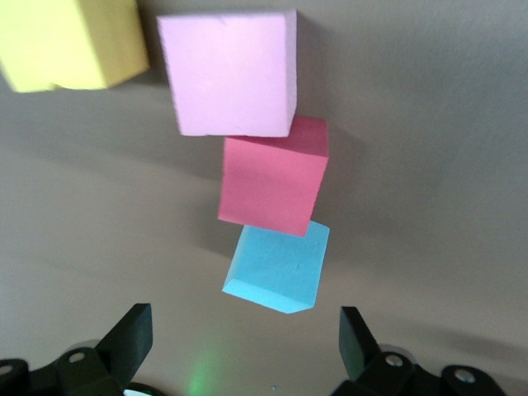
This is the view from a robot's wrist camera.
Prompt: If detections are sorted by top-left-origin y in descending order, which comes first, the pink foam cube at [230, 74] or the light blue foam cube at [277, 267]?
Response: the light blue foam cube

Prompt: Once the picture is rotated 180 degrees, which would have the larger top-origin y pixel value, the pink foam cube at [230, 74] or the light blue foam cube at [277, 267]?
Response: the pink foam cube

